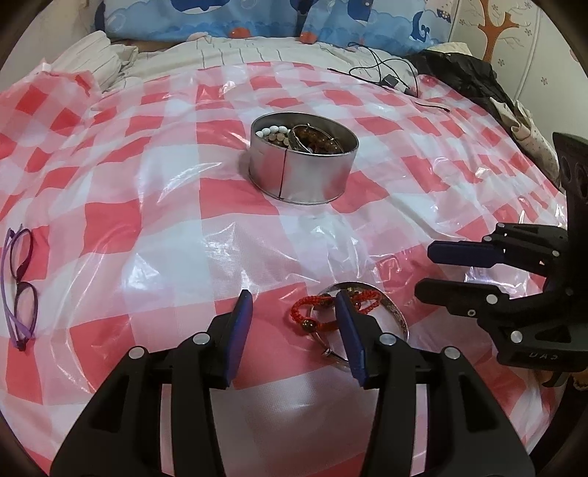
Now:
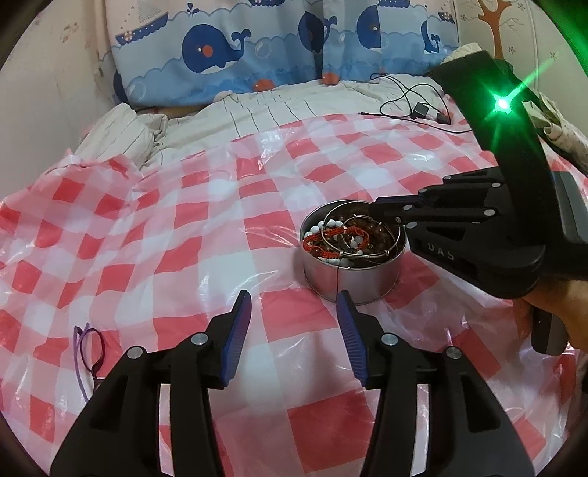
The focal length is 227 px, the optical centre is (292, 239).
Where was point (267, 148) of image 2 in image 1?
[231, 80]
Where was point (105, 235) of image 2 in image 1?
[56, 149]
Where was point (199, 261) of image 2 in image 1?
[144, 151]
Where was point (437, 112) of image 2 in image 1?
[406, 87]
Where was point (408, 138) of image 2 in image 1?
[371, 92]
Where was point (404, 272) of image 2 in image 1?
[353, 184]
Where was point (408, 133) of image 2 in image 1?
[373, 90]
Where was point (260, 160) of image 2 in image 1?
[222, 89]
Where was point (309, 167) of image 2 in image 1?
[269, 98]
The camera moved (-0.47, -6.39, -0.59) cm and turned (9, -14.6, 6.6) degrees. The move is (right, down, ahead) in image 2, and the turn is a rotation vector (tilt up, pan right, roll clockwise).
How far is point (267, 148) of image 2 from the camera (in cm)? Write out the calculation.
Same point in image 1: (231, 80)
Lens distortion: too large to triangulate
Depth by eye ≈ 43.8 cm
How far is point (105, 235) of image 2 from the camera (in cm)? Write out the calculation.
Same point in image 1: (56, 149)
Lens distortion: too large to triangulate
Depth by eye ≈ 32.7 cm
